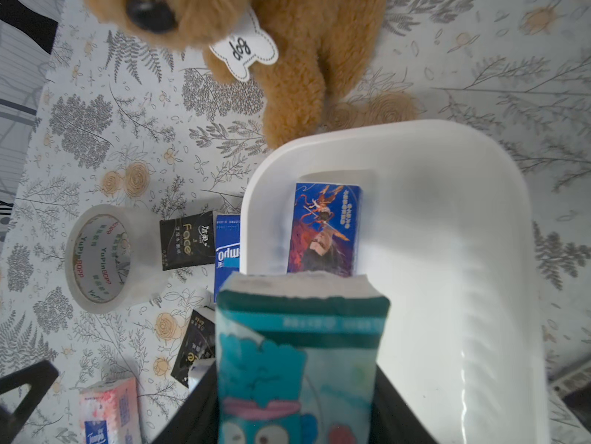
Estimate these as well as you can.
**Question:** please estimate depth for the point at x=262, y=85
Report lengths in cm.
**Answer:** The depth is 18.4 cm.

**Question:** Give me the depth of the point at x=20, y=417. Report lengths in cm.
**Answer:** 17.4 cm.

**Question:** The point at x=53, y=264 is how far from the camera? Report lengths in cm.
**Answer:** About 32.2 cm.

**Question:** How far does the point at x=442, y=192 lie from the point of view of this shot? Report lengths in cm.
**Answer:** Close to 19.3 cm.

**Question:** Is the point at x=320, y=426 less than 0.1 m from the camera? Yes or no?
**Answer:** Yes.

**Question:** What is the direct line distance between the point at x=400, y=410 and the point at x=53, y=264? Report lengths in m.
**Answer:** About 0.431 m, straight-line.

